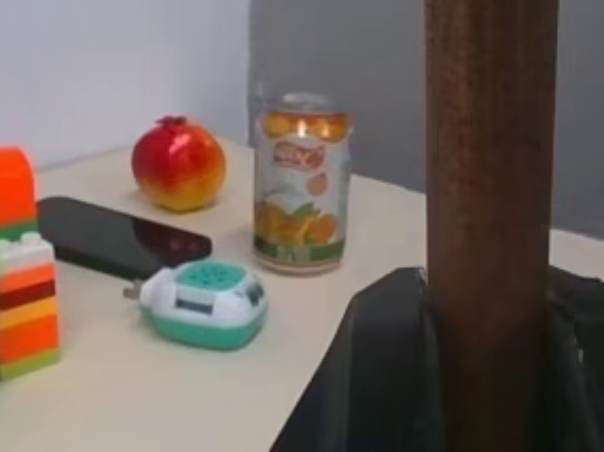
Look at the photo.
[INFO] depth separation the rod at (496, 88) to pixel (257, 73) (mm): 819
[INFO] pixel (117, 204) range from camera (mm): 659
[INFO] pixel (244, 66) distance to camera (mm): 890
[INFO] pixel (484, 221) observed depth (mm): 78
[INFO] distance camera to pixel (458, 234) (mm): 79
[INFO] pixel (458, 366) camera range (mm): 82
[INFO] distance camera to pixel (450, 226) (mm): 80
